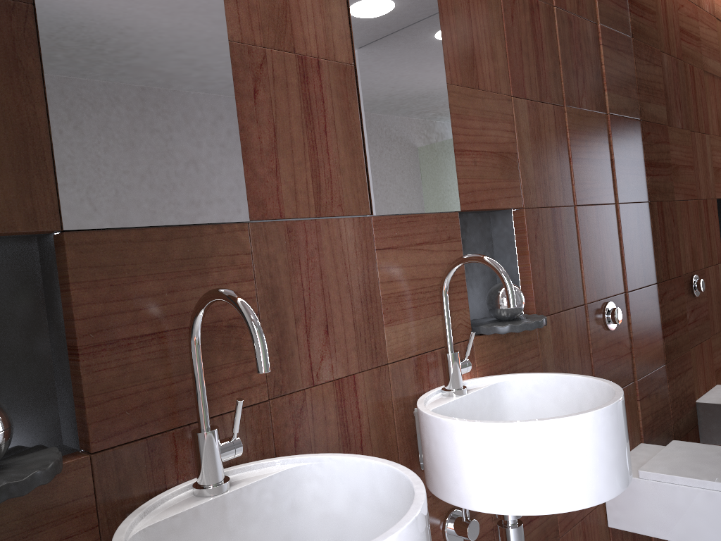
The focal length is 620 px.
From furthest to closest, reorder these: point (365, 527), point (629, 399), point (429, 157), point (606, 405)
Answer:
point (629, 399), point (429, 157), point (606, 405), point (365, 527)

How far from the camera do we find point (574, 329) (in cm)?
194

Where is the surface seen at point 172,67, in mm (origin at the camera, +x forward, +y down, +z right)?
(1009, -328, -304)

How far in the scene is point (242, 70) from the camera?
1.11 meters

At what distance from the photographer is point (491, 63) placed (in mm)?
1703

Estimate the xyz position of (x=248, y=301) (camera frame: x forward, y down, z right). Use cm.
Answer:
(109, 5, -19)

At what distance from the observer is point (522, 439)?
1096 mm

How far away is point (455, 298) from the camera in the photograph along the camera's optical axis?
59.6 inches

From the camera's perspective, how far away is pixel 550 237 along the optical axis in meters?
1.87

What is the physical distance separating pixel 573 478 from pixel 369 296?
20.3 inches

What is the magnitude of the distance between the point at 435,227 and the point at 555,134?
71cm

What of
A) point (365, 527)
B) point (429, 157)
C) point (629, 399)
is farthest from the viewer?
point (629, 399)

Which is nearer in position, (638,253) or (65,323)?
(65,323)

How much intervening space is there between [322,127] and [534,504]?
31.7 inches

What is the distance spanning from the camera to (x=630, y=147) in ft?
7.62

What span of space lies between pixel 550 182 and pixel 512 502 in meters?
1.08

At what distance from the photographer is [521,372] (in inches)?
67.1

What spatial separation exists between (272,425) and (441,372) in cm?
49

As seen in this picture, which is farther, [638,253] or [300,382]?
[638,253]

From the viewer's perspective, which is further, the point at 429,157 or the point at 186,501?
the point at 429,157

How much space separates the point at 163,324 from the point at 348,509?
42 cm

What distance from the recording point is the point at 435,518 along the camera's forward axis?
1408 millimetres

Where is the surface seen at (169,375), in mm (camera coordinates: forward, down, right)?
(976, 163, -299)
